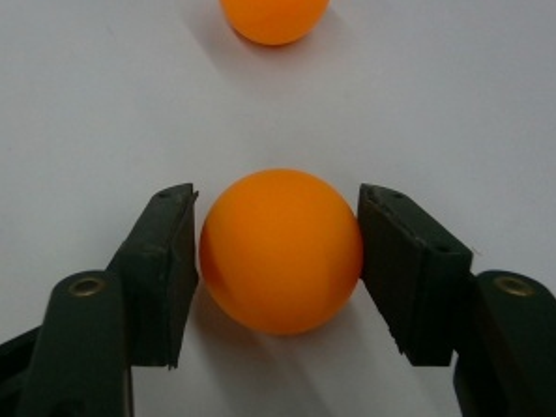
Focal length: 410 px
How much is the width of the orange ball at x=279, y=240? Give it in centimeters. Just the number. 3.4
